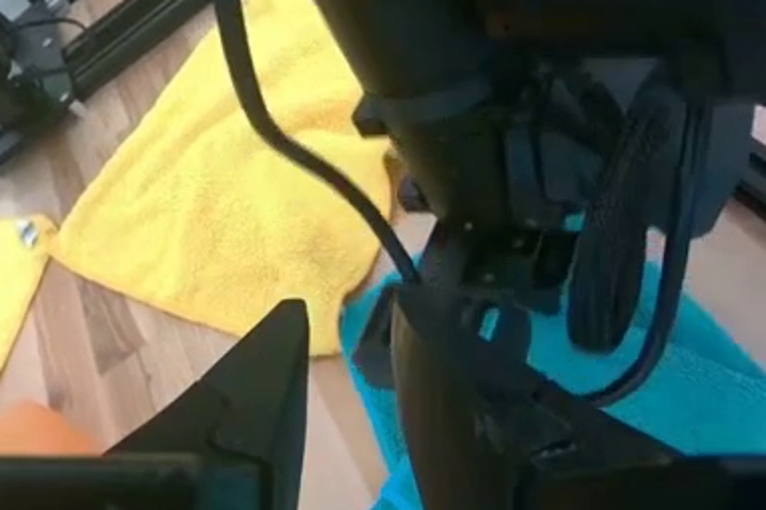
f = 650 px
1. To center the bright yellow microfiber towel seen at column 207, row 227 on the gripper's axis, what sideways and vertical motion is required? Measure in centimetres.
6.7 centimetres left; 11.6 centimetres down
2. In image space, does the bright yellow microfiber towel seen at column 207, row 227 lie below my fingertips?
no
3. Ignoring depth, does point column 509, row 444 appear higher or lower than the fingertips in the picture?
lower
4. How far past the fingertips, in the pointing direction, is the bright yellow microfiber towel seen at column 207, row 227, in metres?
0.324 metres
